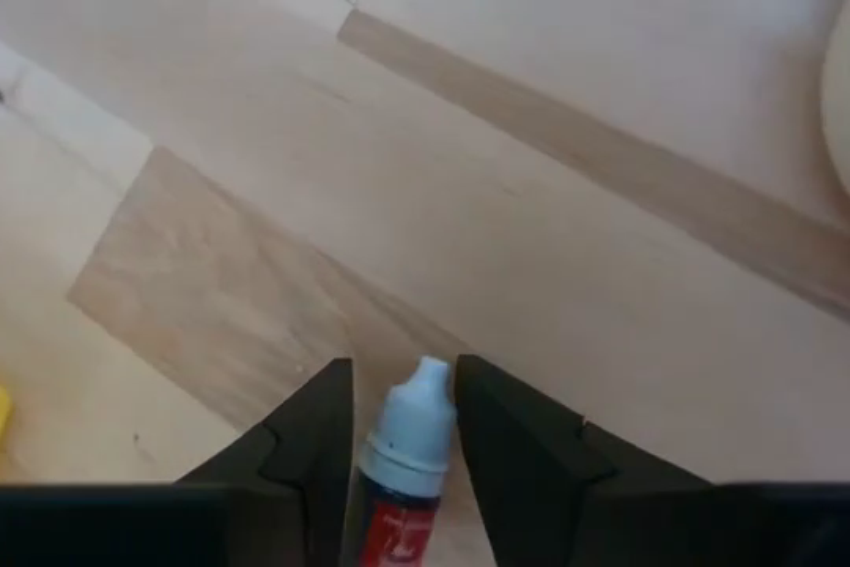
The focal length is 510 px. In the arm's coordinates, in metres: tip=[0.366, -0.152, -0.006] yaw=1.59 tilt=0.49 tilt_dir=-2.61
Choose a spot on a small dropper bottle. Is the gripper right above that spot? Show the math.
Small dropper bottle: pixel (410, 449)
Going straight down, the gripper lands at: (409, 377)
Offset right in the image ≈ 0.002 m
Offset up in the image ≈ -0.012 m
Image right, in the arm's axes = (cos(yaw), sin(yaw)) = (cos(1.59), sin(1.59)) = (-0.019, 1.000)
Image up, in the arm's axes = (-sin(yaw), cos(yaw)) = (-1.000, -0.019)
Move = offset right × image right + offset up × image up = 0.002 × (-0.019, 1.000) + (-0.012) × (-1.000, -0.019) = (0.012, 0.002) m
Target = tip + move = (0.366, -0.152) + (0.012, 0.002) = (0.378, -0.150) m
Distance to move = √(0.012² + 0.002²) = 0.012 m
Lined up (within 0.02 m)? 0.012 < 0.02, so yes
